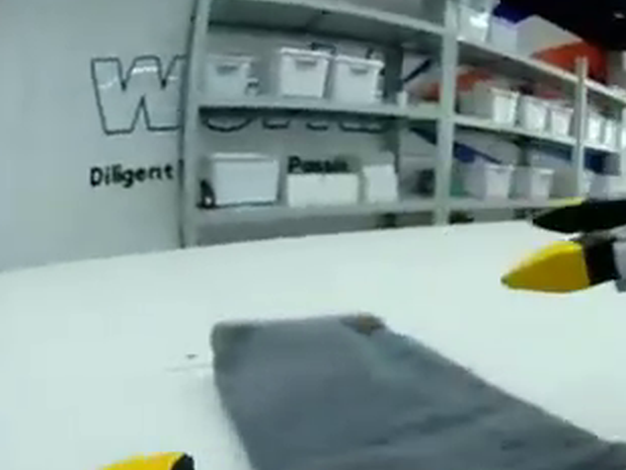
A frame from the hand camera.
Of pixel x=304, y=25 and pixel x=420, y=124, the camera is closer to pixel x=304, y=25.
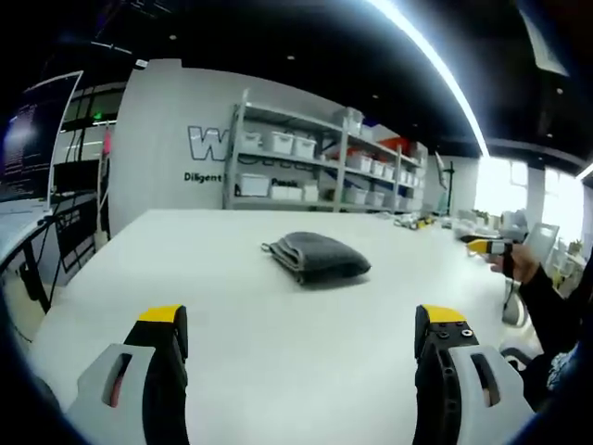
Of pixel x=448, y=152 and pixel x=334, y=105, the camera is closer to pixel x=334, y=105.
